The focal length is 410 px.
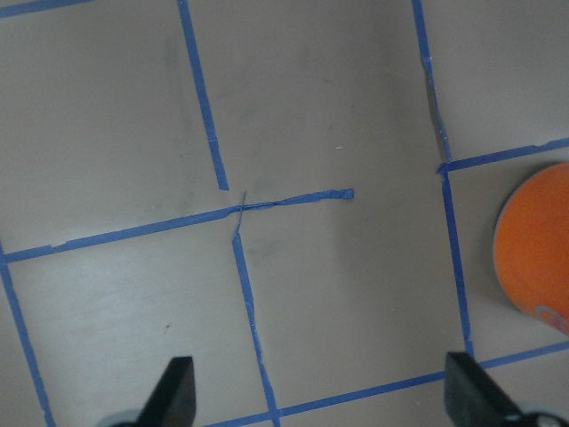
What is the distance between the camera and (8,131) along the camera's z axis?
0.415 metres

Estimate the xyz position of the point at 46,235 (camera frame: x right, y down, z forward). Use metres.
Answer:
(-0.250, 0.021, 0.431)

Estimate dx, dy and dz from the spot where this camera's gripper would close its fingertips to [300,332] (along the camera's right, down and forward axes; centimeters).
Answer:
(0.4, 7.4, 30.4)

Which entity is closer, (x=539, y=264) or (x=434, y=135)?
(x=539, y=264)

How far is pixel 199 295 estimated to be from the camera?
1.479 ft

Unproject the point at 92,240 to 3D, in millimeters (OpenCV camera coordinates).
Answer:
(-203, 27, 435)

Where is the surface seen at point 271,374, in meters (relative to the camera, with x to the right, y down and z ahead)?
(-0.016, 0.181, 0.469)

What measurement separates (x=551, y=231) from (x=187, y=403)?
37.6 cm

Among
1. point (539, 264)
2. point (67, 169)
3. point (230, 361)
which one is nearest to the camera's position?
point (539, 264)

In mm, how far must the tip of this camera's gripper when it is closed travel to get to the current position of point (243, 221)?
293

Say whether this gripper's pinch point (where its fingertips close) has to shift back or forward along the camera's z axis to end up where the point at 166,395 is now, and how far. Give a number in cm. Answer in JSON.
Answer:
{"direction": "back", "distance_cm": 4.2}

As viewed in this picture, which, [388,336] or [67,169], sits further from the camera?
[388,336]

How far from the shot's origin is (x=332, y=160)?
0.442 m

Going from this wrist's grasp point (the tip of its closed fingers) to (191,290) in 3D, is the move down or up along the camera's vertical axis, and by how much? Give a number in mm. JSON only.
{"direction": "down", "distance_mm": 24}

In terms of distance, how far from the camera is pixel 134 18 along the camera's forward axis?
409mm

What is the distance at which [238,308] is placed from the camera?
45.6 cm

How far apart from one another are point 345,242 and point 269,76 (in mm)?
193

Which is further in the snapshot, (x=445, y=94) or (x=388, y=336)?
(x=388, y=336)

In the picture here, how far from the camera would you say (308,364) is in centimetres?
47.0

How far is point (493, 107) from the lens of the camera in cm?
44.7

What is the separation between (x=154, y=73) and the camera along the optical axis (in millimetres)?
418

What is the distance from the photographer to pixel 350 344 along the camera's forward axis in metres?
0.471

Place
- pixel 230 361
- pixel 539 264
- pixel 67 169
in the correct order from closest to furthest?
pixel 539 264 < pixel 67 169 < pixel 230 361

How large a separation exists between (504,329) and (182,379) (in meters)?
0.463

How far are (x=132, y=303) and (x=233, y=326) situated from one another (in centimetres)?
11.2

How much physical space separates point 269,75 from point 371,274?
241 mm

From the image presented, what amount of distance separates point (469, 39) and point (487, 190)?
0.535ft
